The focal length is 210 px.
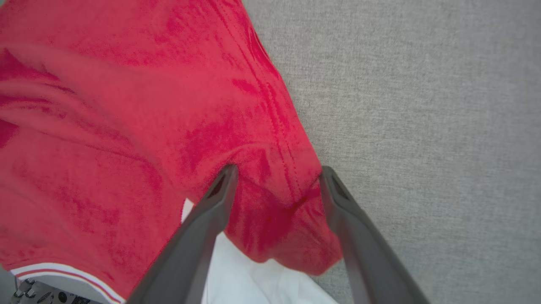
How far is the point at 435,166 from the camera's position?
12.7cm

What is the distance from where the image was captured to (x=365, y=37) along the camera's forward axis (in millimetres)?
130

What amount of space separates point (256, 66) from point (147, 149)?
87 millimetres

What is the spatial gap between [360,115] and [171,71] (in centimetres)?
12.5

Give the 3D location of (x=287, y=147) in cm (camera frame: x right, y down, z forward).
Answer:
(1.0, -0.3, 12.6)

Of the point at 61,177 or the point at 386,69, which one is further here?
the point at 61,177

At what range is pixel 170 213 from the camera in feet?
0.469

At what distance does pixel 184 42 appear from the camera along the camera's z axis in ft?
0.442

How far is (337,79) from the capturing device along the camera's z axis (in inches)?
5.19

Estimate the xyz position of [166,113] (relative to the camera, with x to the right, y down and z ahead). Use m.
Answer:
(-0.065, -0.024, 0.128)

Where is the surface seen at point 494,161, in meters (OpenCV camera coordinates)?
(0.141, 0.006, 0.124)

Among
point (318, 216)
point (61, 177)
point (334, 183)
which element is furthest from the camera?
point (61, 177)

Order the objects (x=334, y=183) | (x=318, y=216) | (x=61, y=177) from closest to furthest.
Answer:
1. (x=334, y=183)
2. (x=318, y=216)
3. (x=61, y=177)

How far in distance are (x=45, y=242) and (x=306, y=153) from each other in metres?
0.219

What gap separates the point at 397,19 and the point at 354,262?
146 millimetres

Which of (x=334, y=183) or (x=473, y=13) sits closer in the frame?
(x=334, y=183)

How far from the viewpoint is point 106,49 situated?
0.457 feet

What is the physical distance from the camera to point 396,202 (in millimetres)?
131

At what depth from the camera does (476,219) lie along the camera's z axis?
12.6 centimetres

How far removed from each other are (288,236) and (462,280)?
0.120 m

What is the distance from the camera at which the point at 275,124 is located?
0.416 feet

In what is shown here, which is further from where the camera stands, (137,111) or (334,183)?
(137,111)

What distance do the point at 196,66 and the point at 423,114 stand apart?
0.147 meters
